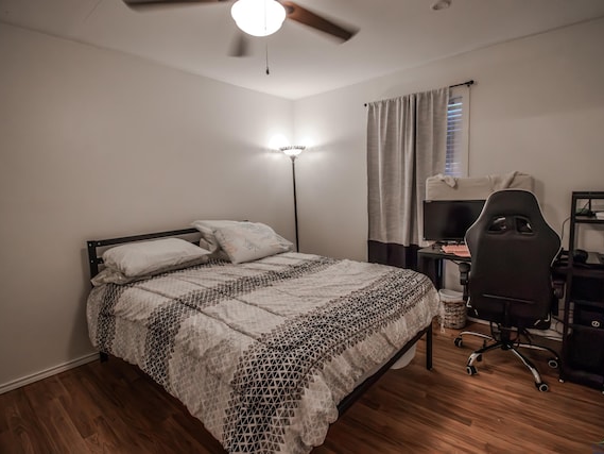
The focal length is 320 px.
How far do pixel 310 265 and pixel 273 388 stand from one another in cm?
147

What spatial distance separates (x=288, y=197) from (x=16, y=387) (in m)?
3.12

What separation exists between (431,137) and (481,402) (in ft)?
7.39

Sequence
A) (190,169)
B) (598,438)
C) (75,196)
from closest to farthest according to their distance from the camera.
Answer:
(598,438) < (75,196) < (190,169)

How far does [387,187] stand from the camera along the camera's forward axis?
138 inches

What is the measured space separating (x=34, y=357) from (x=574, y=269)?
12.5ft

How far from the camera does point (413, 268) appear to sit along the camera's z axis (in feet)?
11.3

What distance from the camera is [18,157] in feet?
7.35

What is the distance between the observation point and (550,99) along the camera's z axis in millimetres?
2559

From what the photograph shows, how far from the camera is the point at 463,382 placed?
86.6 inches

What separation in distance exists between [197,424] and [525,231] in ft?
7.66

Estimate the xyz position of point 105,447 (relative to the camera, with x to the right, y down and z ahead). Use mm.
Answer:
(-1053, 1179, 1732)

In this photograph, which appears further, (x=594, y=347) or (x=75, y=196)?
(x=75, y=196)

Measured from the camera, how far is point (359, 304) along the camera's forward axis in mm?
1792

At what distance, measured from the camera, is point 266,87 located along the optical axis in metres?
3.71

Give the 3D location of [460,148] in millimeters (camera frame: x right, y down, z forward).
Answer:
(1483, -736, 3029)

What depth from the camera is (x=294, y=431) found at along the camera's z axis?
1.18 meters

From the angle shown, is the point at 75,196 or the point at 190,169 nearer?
the point at 75,196

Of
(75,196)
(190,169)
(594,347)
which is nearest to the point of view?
(594,347)

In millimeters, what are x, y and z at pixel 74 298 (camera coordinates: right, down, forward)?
(-1794, 562, 2550)

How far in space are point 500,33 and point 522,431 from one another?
2760mm

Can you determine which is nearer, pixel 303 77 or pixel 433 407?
pixel 433 407

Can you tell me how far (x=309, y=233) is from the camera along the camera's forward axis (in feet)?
14.2
